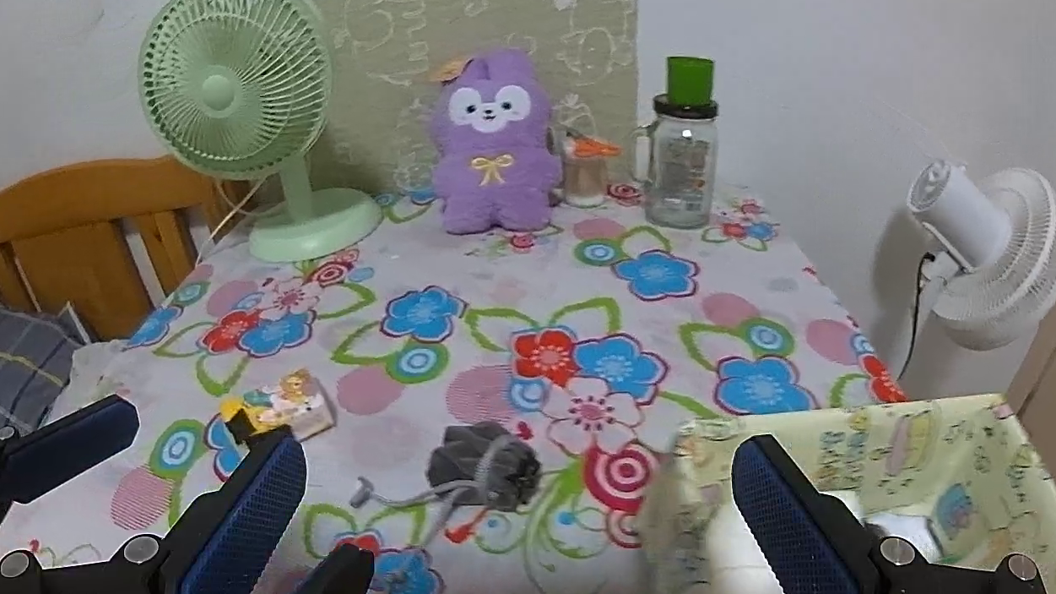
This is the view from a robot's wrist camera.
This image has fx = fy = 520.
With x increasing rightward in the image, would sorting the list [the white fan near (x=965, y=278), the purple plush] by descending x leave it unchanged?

yes

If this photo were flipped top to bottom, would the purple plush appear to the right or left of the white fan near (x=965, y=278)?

left

